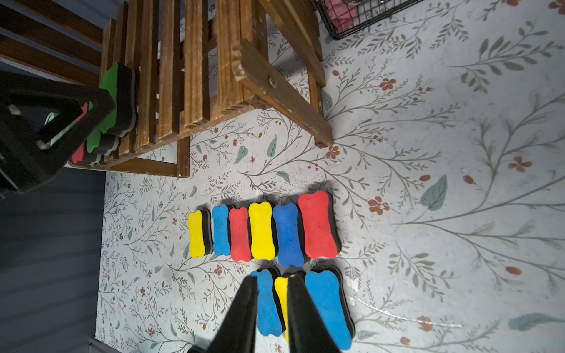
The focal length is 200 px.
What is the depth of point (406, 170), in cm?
20.7
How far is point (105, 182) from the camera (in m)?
0.615
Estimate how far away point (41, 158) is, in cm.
13.4
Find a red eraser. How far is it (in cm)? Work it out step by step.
Position in the image: (322, 245)
Edge pixels: (303, 227), (333, 223)
Apparent size = sqrt((333 - 303)^2 + (227 - 223)^2) = 30 px
Actual size: about 3.4 cm
Depth = focal length * actual size / apparent size = 200 * 3.4 / 30 = 22.7 cm
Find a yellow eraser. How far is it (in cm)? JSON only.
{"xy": [259, 210], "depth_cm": 27.3}
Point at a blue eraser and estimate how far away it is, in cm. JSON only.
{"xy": [285, 214], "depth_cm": 25.0}
